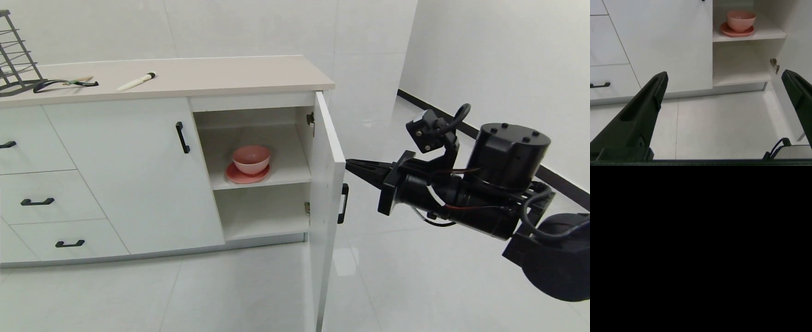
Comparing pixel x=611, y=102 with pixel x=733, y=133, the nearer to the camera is pixel x=733, y=133.
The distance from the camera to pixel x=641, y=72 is 73.7 cm.
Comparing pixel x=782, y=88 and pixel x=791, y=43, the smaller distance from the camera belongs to pixel x=791, y=43.
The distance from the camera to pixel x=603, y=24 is 60.4 cm.
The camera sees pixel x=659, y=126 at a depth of 79.2 cm.
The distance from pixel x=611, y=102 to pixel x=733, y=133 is 69.6 cm.
